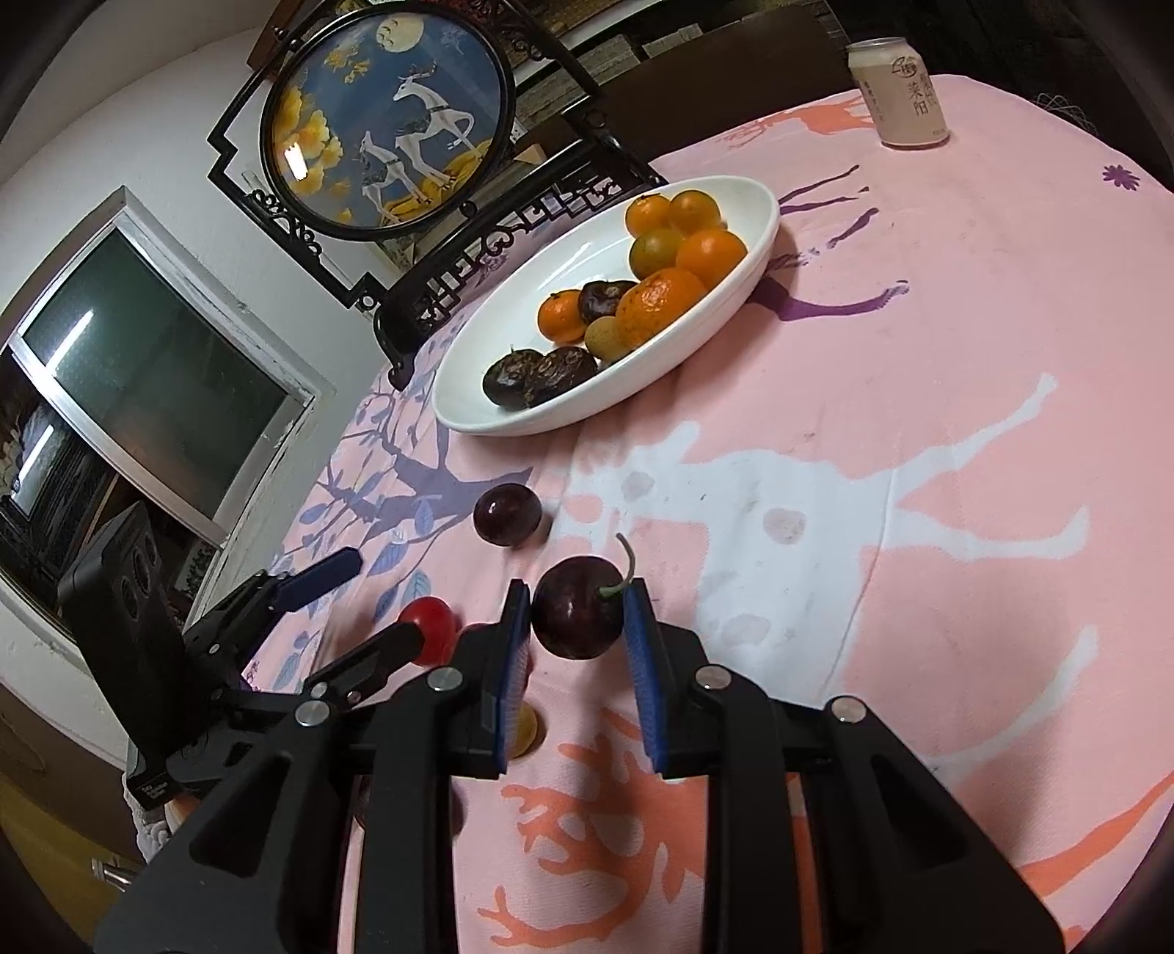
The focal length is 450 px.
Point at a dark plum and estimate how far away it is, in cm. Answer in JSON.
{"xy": [577, 610], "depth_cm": 11.7}
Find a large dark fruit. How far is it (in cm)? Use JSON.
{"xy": [507, 514], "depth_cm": 18.8}
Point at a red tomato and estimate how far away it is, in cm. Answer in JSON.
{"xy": [430, 614], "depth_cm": 18.7}
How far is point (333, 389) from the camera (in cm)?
127.1
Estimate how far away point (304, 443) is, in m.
1.208
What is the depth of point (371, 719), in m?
0.067
